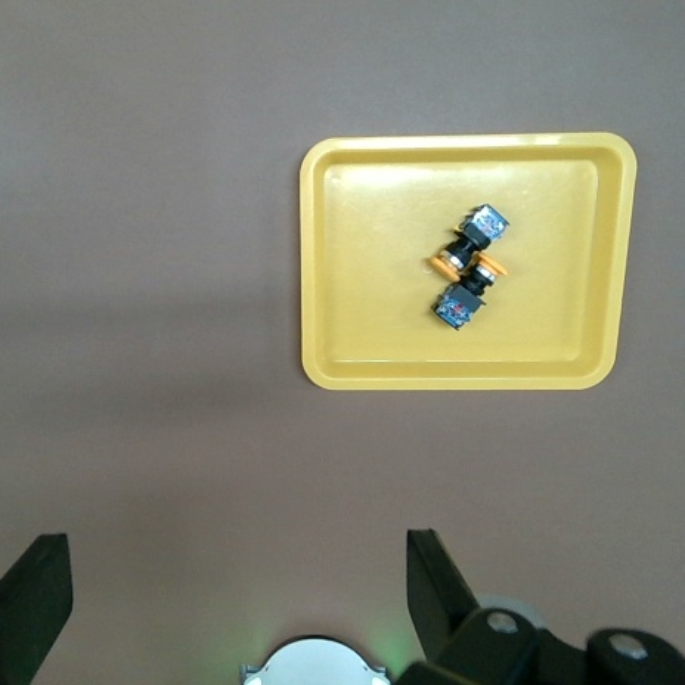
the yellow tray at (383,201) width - 0.334m
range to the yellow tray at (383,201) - 0.606m
